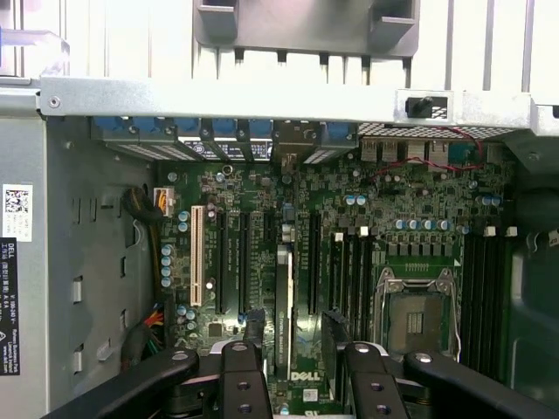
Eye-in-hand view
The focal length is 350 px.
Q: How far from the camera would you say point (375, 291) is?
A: 31.1 centimetres
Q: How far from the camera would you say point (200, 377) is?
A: 9.3 centimetres
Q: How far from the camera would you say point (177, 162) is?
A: 30.0 centimetres
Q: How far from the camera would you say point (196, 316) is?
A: 30.3 centimetres
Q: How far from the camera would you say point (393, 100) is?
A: 15.6 centimetres
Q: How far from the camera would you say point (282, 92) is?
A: 15.4 centimetres
